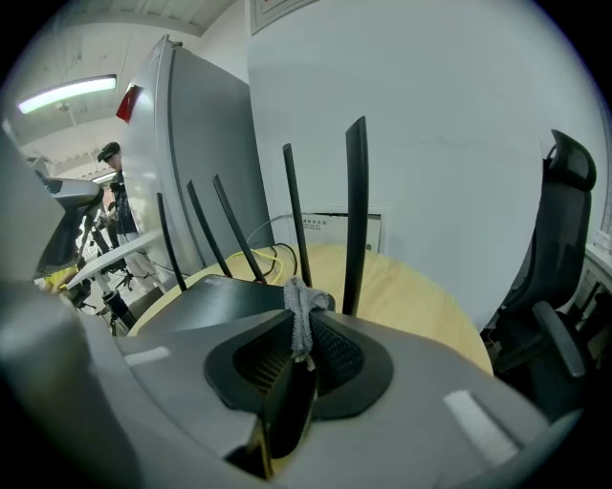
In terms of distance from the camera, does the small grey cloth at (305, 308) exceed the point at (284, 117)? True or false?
false

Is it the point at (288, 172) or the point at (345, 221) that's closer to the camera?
the point at (288, 172)

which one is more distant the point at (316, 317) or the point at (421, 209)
the point at (421, 209)

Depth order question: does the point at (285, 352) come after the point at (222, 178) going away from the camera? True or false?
false

